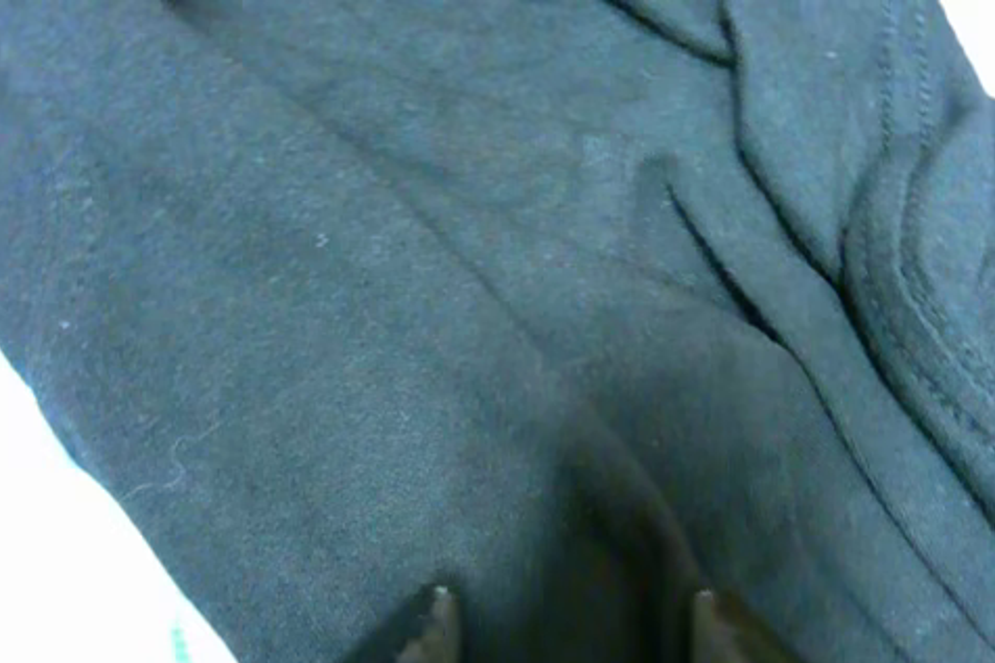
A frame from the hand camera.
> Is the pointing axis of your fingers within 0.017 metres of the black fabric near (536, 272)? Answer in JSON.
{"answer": false}
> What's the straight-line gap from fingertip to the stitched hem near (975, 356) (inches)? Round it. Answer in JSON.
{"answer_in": 3}
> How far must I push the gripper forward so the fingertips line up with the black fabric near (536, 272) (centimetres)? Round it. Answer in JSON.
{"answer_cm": 3}
